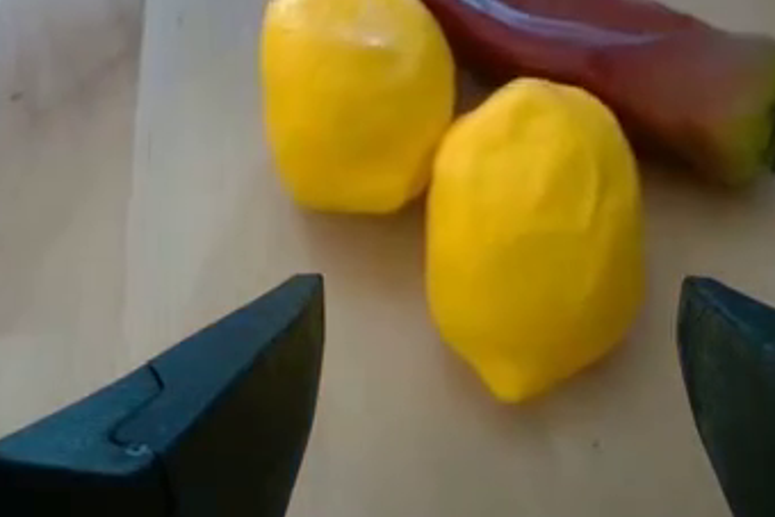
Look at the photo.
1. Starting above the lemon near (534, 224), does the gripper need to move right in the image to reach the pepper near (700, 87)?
yes
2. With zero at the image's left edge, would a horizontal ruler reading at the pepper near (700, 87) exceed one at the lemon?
yes
